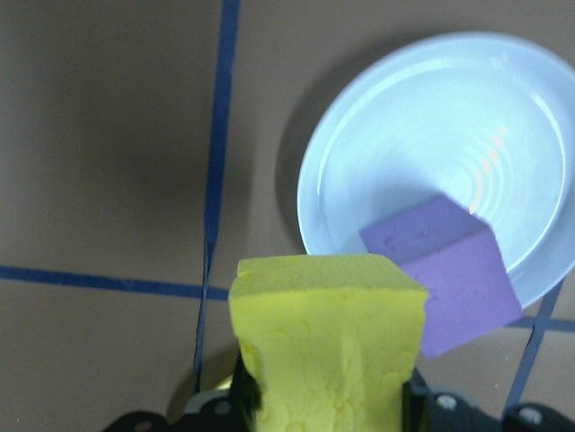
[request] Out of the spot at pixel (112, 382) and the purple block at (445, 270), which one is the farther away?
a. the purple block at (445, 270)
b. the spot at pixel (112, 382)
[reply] b
